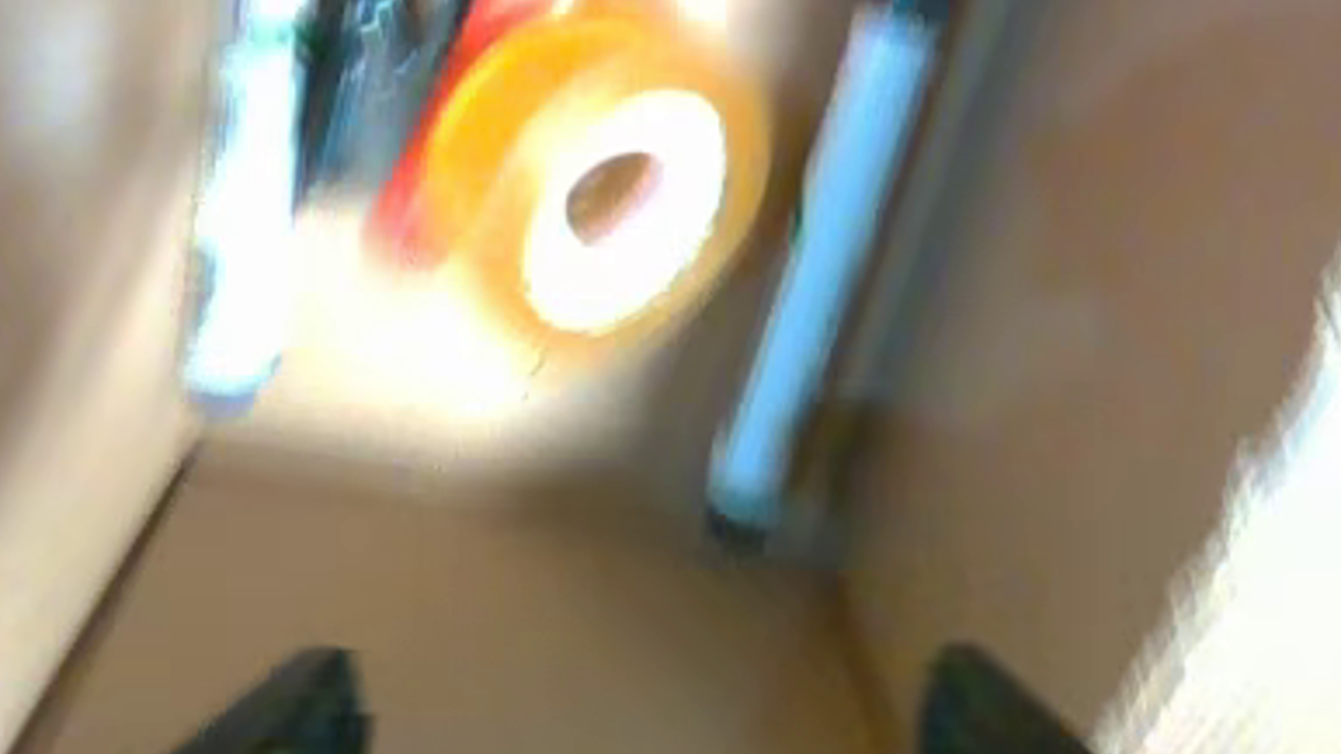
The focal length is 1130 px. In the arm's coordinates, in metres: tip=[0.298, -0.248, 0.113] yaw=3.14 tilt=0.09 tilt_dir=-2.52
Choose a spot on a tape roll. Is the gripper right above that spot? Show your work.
Tape roll: pixel (595, 154)
Where the gripper would land: (574, 271)
Error right in the image ≈ 0.004 m
Error up in the image ≈ 0.020 m
Image right, in the arm's axes = (cos(yaw), sin(yaw)) = (cos(3.14), sin(3.14)) = (-1.000, 0.002)
Image up, in the arm's axes = (-sin(yaw), cos(yaw)) = (-0.002, -1.000)
Move = error right * image right + error up * image up = 0.004 * (-1.000, 0.002) + 0.020 * (-0.002, -1.000) = (-0.004, -0.020) m
Goal = tip + move = (0.298, -0.248) + (-0.004, -0.020) = (0.294, -0.268) m
Length of the move = sqrt((-0.004)^2 + (-0.020)^2) = 0.02040 m
Lined up (within 0.02 m)? 0.02040 >= 0.02, so no
